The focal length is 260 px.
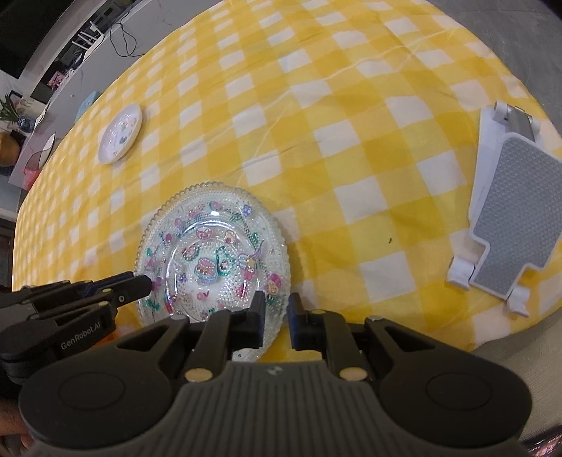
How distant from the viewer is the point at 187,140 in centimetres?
25.3

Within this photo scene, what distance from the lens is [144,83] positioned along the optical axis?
13.09 inches

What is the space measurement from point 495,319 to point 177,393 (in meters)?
0.180

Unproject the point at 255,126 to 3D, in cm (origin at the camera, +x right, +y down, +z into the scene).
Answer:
(-1.9, -10.0, 22.2)

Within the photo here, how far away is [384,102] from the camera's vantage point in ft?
0.587

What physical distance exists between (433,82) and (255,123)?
16.5 cm

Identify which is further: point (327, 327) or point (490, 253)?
point (490, 253)

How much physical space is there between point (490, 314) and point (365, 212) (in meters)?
0.113

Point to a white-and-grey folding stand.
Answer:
(509,225)

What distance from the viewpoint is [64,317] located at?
0.365ft

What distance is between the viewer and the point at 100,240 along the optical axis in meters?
0.282

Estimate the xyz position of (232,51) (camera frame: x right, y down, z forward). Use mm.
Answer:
(-56, -231, 265)

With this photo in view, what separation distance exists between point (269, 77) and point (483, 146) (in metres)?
0.205

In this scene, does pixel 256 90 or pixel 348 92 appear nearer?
pixel 348 92

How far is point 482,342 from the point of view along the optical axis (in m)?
0.122

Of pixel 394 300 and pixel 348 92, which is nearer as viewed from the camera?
pixel 394 300

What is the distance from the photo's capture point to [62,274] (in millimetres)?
320

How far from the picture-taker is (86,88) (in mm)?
1197
